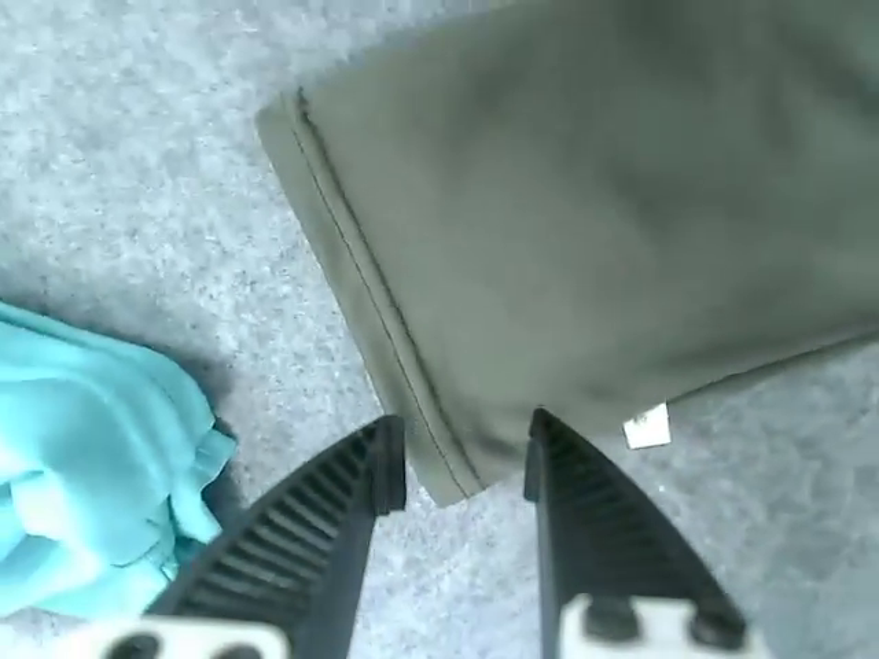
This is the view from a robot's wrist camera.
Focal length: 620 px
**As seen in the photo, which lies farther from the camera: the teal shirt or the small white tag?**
small white tag

